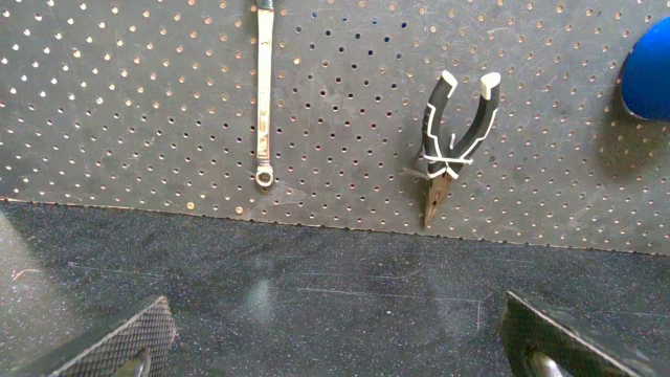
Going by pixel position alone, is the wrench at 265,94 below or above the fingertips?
above
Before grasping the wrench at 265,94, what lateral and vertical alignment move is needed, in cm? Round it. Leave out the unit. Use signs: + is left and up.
7, 1
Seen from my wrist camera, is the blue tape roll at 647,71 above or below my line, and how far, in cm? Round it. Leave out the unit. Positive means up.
4
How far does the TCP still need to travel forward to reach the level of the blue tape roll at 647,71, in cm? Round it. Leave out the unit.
25
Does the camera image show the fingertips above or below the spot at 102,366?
above
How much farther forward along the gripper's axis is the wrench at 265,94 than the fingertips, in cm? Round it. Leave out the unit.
25
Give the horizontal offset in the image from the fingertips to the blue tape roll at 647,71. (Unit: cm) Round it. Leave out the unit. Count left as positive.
-26
